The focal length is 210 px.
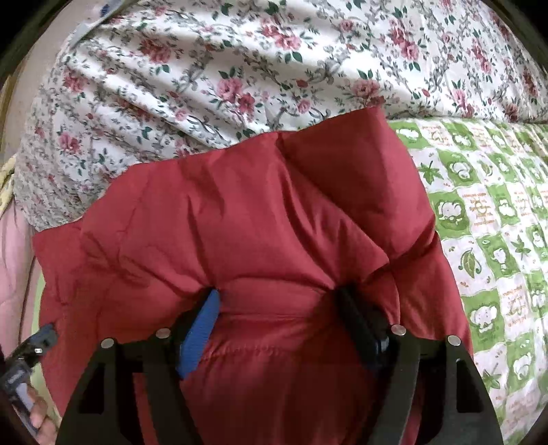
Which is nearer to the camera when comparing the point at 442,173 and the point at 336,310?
the point at 336,310

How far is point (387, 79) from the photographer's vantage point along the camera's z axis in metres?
0.16

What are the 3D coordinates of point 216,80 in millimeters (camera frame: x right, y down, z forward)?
(-66, -166, 175)

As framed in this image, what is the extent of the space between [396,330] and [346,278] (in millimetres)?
41

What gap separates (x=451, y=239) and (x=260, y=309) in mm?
157

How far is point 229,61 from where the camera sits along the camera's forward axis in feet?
0.52

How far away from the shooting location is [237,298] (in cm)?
10.9

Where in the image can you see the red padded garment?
[239, 223]

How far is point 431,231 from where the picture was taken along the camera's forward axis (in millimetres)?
96

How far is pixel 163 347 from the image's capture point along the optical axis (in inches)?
2.41

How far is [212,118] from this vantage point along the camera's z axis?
208 millimetres

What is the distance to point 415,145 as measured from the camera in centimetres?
16.7

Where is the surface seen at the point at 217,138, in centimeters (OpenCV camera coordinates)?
(-7.3, -11.6, 22.9)

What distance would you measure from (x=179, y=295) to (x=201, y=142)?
193 mm

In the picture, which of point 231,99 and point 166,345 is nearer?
point 166,345

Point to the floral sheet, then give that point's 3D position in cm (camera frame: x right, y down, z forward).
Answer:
[239,68], at (-4.0, -17.3, 16.7)

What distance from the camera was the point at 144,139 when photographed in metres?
0.21

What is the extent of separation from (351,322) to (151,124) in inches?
11.22

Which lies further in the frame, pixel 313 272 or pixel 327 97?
pixel 327 97
